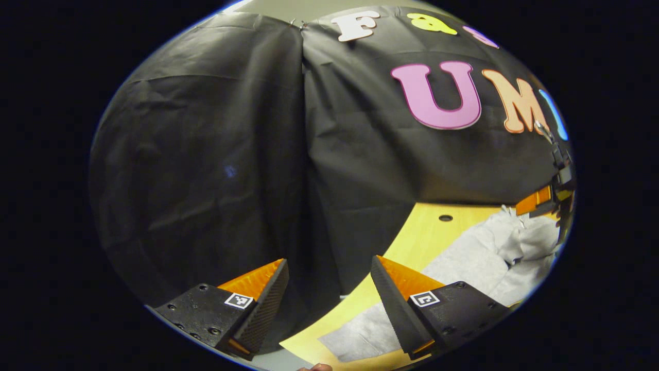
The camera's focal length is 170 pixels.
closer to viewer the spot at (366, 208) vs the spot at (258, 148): The spot at (258, 148).
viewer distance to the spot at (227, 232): 33.1 centimeters.
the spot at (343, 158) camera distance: 65.8 centimeters.
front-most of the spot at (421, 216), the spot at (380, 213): The spot at (421, 216).
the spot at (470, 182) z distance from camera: 46.3 centimeters.
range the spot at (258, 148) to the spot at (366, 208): 50.2 centimeters.
